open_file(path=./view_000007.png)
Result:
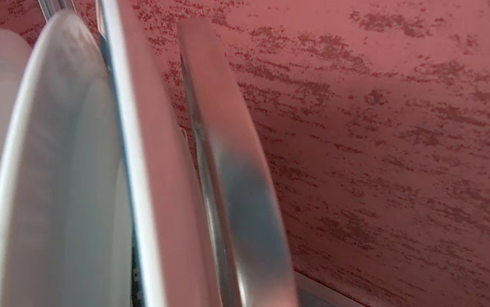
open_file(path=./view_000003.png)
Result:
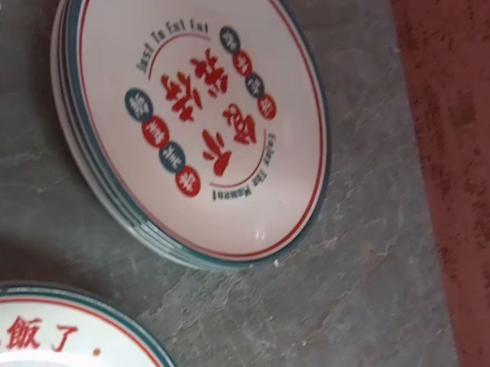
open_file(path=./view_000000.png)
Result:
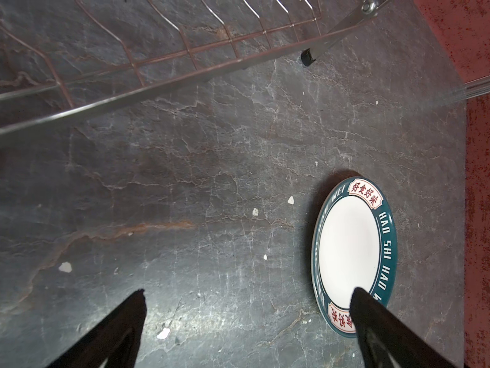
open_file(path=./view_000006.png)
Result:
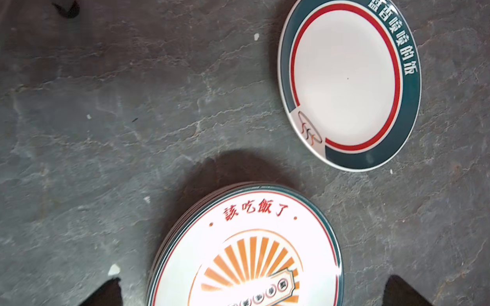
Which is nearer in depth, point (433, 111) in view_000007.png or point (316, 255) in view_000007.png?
Point (433, 111) in view_000007.png, I think.
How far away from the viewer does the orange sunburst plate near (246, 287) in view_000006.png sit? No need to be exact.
It's about 9 inches away.
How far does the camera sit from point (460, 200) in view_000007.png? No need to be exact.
Roughly 14 inches from the viewpoint.
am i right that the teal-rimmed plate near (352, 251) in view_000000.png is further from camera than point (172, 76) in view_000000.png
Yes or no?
Yes
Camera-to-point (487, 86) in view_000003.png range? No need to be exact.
Maybe 22 inches.
